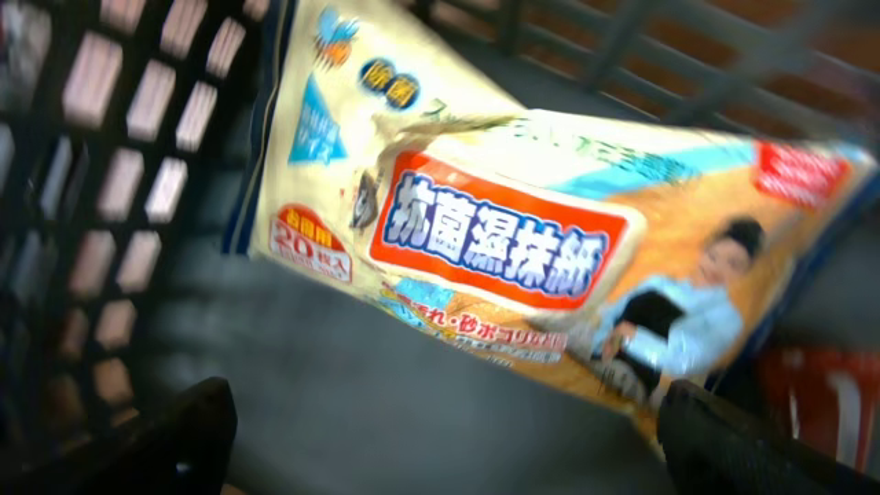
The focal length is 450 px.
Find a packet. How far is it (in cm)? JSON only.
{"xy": [579, 242], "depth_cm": 15.6}
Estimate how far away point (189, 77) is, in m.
0.175
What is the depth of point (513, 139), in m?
0.153
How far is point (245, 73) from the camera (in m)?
0.198
